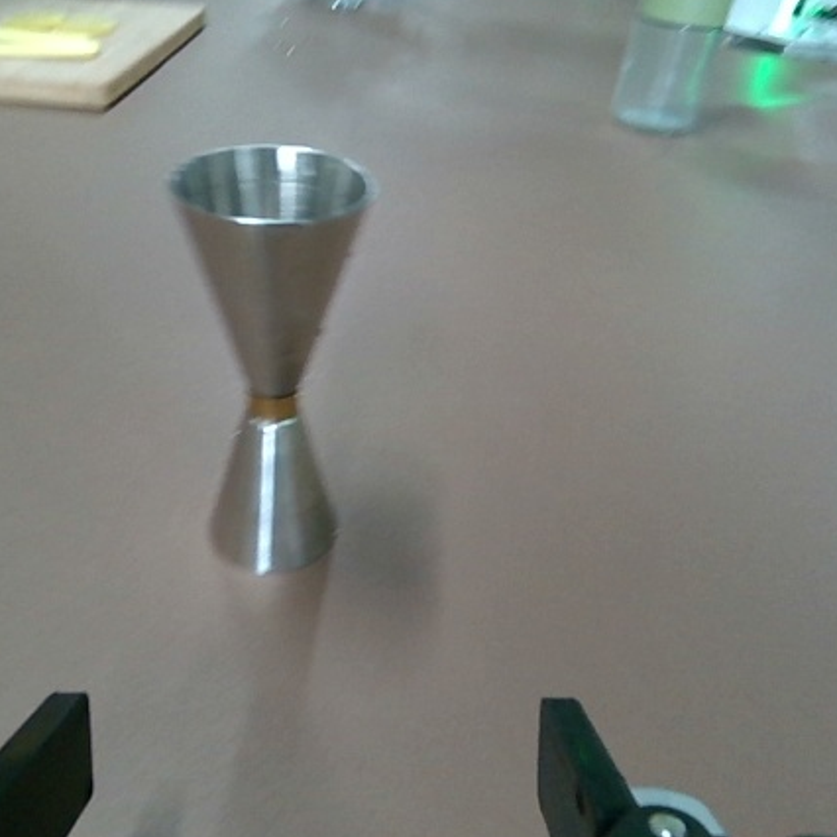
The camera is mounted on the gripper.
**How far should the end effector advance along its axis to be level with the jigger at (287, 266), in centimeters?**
Estimated 1.1 cm.

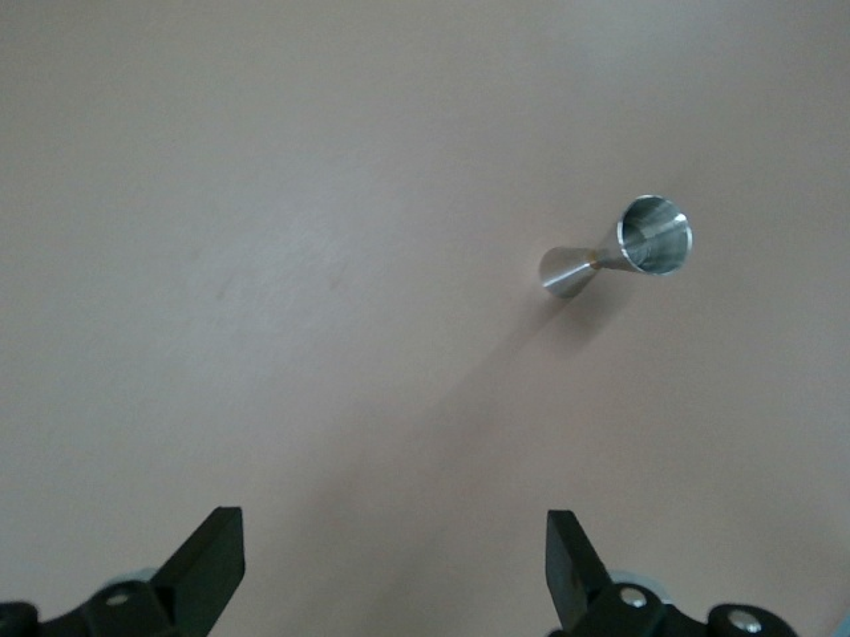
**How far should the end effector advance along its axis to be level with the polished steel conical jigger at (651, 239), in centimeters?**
Estimated 17.2 cm.

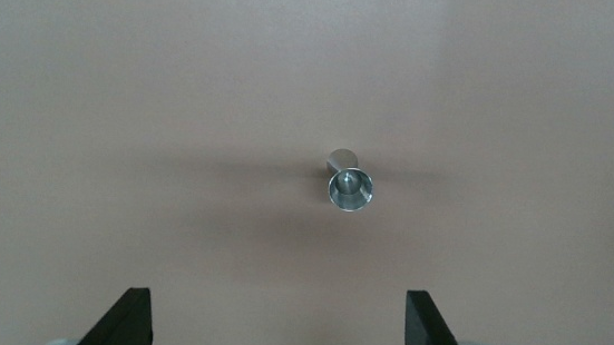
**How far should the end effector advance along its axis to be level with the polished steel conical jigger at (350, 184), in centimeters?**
Estimated 32.9 cm.

